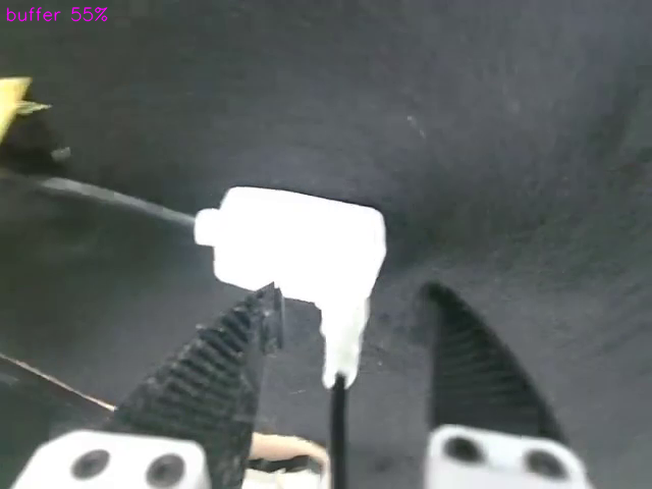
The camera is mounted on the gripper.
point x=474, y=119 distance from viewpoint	5 inches
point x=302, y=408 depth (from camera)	8 inches
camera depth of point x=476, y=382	4 inches
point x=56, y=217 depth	6 inches
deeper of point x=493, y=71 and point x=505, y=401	point x=493, y=71
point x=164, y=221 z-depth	6 inches
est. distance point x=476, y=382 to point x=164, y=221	4 inches
